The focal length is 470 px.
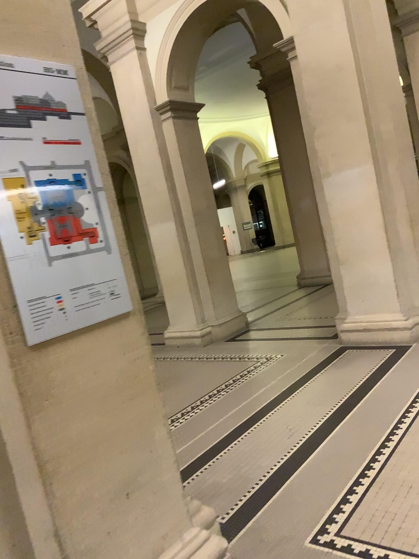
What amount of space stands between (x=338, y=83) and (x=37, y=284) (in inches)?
155

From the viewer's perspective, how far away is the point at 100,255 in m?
1.67

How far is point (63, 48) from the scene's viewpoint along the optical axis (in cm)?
167

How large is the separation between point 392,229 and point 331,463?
2.63m

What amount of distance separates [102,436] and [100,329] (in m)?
0.36

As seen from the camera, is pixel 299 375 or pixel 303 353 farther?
pixel 303 353

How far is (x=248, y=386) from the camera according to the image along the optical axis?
4.19 m

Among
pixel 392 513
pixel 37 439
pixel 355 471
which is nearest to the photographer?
pixel 37 439

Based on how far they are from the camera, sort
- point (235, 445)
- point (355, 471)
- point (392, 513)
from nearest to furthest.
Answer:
point (392, 513), point (355, 471), point (235, 445)

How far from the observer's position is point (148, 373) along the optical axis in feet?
5.85

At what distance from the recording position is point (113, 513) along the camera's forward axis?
5.23ft

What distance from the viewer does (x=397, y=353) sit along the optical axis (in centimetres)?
417

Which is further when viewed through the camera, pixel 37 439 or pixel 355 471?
pixel 355 471

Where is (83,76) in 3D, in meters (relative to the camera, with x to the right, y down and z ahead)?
(-0.47, -0.73, 1.73)

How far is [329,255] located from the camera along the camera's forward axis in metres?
4.86

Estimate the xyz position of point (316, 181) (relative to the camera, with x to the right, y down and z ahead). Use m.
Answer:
(1.12, -0.95, 4.82)

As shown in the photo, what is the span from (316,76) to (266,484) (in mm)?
3739

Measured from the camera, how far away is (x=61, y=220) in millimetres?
1558

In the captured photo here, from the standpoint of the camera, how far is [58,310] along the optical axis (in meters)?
1.51

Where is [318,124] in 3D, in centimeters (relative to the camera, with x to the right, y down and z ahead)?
(110, -148, 462)

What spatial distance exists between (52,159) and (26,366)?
68 centimetres

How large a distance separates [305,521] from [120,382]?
117cm

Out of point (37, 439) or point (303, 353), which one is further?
point (303, 353)
